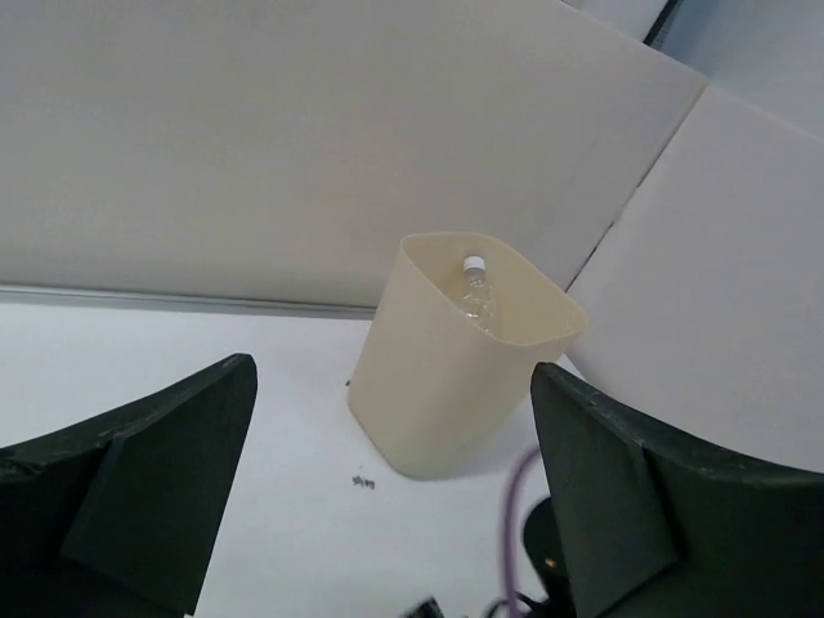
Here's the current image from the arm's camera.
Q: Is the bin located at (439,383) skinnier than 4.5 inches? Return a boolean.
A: false
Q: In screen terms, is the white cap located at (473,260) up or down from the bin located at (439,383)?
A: up
